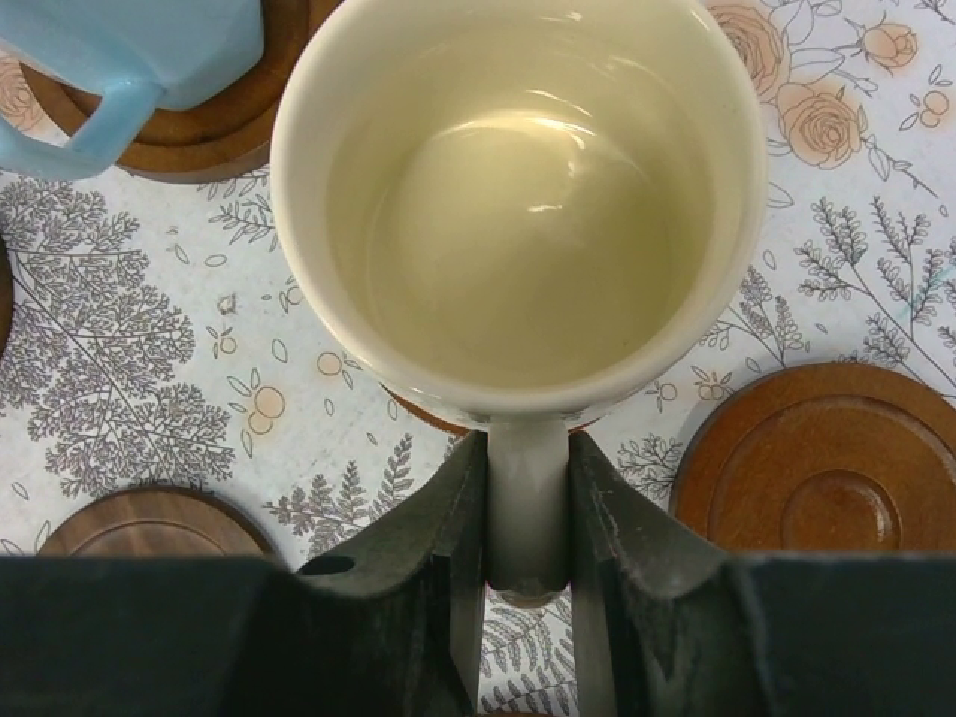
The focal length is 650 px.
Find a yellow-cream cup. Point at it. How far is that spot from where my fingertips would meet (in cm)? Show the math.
Where the fingertips would meet: pixel (528, 445), depth ≈ 14.9 cm
Yellow-cream cup: pixel (520, 209), depth ≈ 14.3 cm
Ahead = object depth - fingertip depth = 14.3 - 14.9 = -0.6 cm
Right of the fingertips ≈ -0.2 cm
Down from the fingertips ≈ -5.3 cm
Straight-line distance = sqrt(ahead^2 + right^2 + down^2) = sqrt((-0.6)^2 + (-0.2)^2 + (-5.3)^2) = 5.3 cm
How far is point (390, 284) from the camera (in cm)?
13.6
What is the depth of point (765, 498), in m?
0.21
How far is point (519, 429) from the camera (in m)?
0.13
